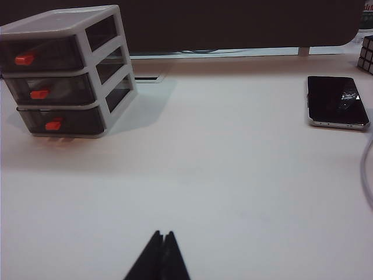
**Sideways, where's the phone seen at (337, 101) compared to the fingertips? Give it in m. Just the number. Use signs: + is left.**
-0.232

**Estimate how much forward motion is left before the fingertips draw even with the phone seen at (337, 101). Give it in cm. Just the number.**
32.7

